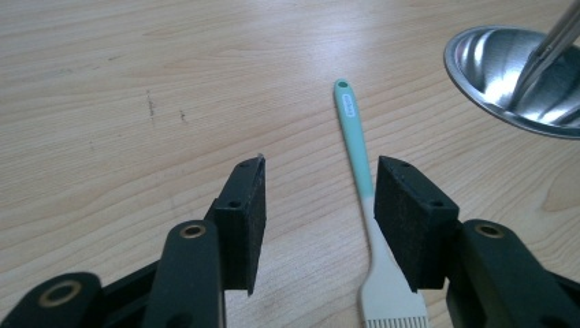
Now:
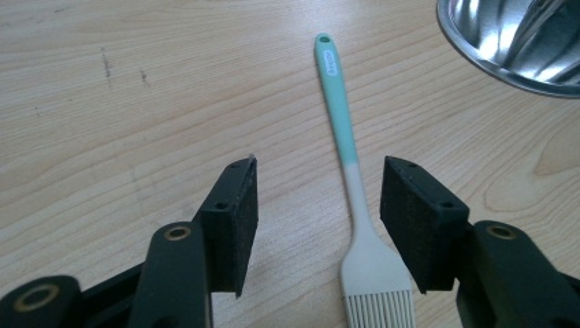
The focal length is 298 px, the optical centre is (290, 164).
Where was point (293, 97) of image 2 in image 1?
[315, 136]
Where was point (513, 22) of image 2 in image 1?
[515, 70]
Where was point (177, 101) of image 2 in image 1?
[211, 138]
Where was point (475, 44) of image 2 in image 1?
[481, 89]
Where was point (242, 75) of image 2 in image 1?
[269, 115]
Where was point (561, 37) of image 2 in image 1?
[561, 84]
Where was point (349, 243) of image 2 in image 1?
[368, 271]
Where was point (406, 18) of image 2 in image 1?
[417, 65]
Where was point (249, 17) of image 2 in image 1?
[275, 64]
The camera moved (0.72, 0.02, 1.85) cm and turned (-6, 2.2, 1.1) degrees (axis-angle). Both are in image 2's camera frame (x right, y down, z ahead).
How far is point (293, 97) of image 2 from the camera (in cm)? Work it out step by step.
Match in image 1: (315, 136)
Lens distortion: small
Corrected for the turn = (315, 136) rotated by (6, -2.2, -1.1) degrees = (303, 104)
Disparity in x = 303 − 293 = 10 px
Pixels from centre = 303 − 290 = 13 px
Depth = (focal length × move right − pixels from centre × move ahead) / disparity = (298 × 0.72 − 13 × 1.85) / 10 = (214.56 − 24.05) / 10 = 190.51 / 10 = 19.1 cm
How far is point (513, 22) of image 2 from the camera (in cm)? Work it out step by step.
Match in image 1: (515, 70)
Lens distortion: small
Corrected for the turn = (515, 70) rotated by (6, -2.2, -1.1) degrees = (504, 33)
Disparity in y = 33 − 22 = 11 px
Pixels from centre = 33 − 164 = -131 px
Depth = (focal length × move down − pixels from centre × move ahead) / disparity = (298 × 0.02 − (-131) × 1.85) / 11 = (5.96 − (-242.35)) / 11 = 248.31 / 11 = 22.6 cm
